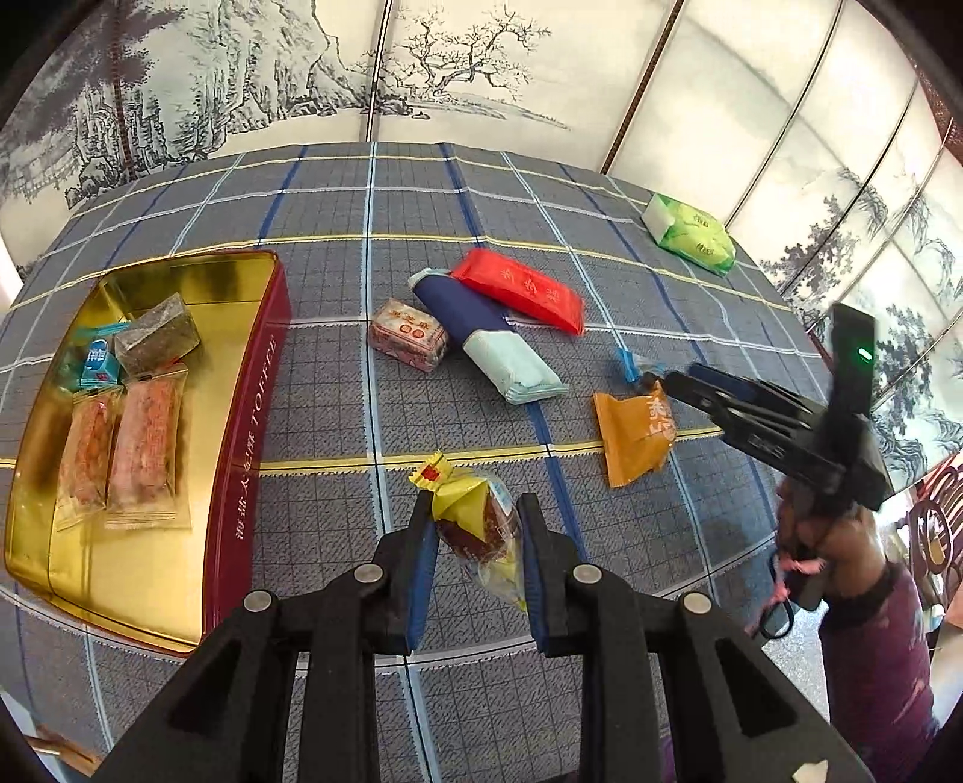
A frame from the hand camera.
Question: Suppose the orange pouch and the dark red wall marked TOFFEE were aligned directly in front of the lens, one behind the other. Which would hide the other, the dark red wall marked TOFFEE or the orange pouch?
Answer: The dark red wall marked TOFFEE.

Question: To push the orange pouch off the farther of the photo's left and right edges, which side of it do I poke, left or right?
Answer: Right.

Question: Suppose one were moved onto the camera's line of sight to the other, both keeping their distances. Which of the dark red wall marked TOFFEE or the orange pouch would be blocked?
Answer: The orange pouch.

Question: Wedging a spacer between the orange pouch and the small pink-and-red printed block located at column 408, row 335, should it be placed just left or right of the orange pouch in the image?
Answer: Left.

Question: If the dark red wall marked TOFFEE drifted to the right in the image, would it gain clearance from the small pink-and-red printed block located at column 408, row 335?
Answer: No.

